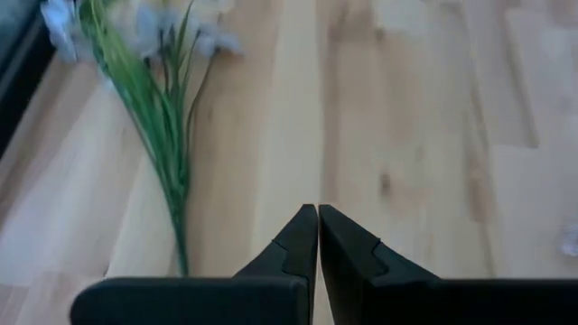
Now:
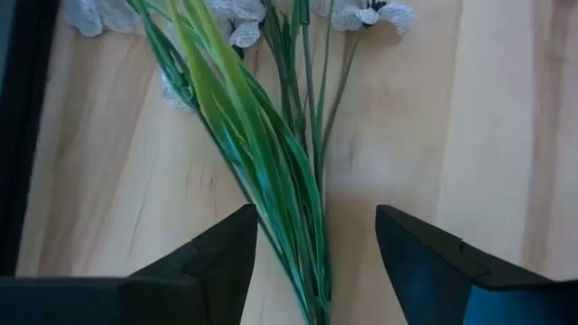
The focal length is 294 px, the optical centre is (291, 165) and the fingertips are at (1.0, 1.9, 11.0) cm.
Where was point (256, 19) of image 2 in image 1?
[156, 47]
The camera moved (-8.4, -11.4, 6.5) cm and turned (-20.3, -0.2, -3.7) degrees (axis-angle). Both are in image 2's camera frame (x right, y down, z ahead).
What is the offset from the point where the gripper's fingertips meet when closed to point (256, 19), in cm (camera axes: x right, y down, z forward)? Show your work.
Match in image 1: (156, 47)
Lens distortion: small
Without the rotation = (156, 47) rotated by (20.3, 0.2, 3.7) degrees = (136, -113)
Parallax in y = -113 − 19 = -132 px
Pixels from centre = -113 − 165 = -278 px
Depth = (focal length × move down − pixels from centre × move ahead) ÷ parallax = (294 × (-11.4) − (-278) × 6.5) ÷ (-132) = (-3351.6 − (-1807)) ÷ (-132) = -1544.6 ÷ (-132) = 11.7 cm
Right of the camera = (x − centre x) × depth ÷ focal length = (256 − 291) × 11.7 ÷ 294 = -1.4 cm
Down from the camera = (y − centre y) × depth ÷ focal length = (19 − 165) × 11.7 ÷ 294 = -5.8 cm
Offset = (right, down, depth) − fingertips = (-1.4, -5.8, 11.7) − (1.0, 1.9, 11.0) = (-2.4, -7.7, 0.7) cm
If I closed now, would that point be between the fingertips? no
